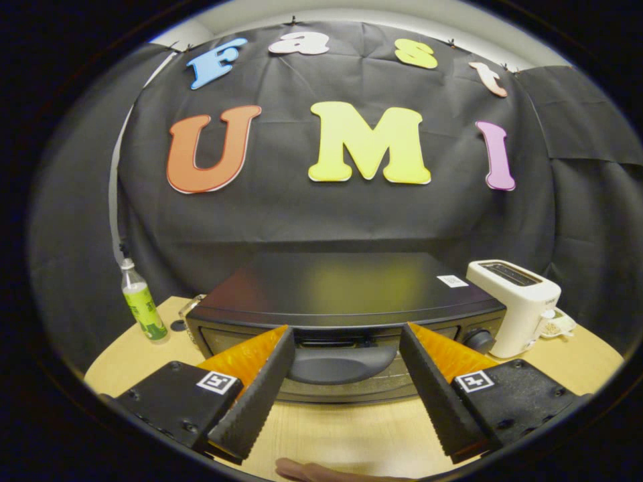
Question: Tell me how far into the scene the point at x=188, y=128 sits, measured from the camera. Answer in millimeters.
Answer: 513

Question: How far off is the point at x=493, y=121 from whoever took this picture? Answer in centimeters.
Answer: 51.4

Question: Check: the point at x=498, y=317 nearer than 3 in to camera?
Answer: No

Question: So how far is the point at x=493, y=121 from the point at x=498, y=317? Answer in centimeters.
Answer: 85.8

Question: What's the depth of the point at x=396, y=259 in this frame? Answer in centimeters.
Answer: 32.6

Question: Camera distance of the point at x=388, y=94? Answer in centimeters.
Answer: 54.2

